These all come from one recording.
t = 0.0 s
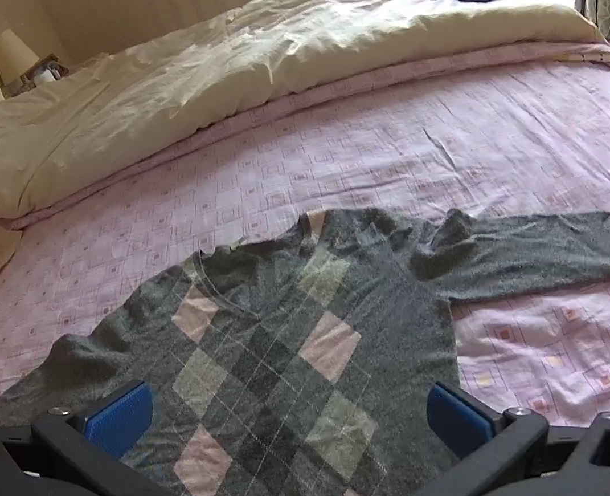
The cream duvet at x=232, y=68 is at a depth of 32 inches.
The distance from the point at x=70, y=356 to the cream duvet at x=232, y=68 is 24 inches.
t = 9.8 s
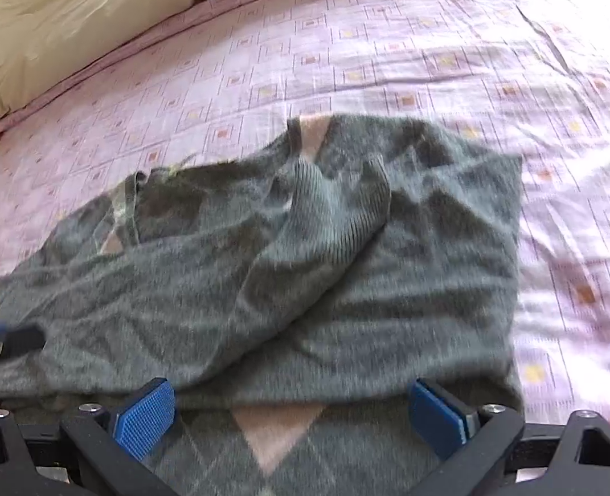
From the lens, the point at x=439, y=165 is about 10 inches away.
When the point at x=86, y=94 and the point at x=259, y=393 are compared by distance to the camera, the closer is the point at x=259, y=393.
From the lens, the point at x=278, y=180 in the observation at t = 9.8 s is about 12 inches away.
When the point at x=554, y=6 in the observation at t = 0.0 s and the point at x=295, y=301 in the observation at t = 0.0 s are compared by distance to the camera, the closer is the point at x=295, y=301 in the observation at t = 0.0 s.
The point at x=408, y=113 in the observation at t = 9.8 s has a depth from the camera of 12 inches.
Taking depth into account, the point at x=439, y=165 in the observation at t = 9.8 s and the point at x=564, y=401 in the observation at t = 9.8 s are 6 inches apart.
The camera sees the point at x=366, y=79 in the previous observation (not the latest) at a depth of 31 inches.
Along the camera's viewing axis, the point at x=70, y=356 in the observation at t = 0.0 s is 20 inches out.
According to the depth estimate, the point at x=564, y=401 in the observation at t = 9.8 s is 7 inches from the camera.
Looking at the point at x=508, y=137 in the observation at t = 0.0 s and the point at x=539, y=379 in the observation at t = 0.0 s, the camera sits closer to the point at x=539, y=379 in the observation at t = 0.0 s.
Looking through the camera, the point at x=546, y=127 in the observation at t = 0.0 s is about 24 inches away.
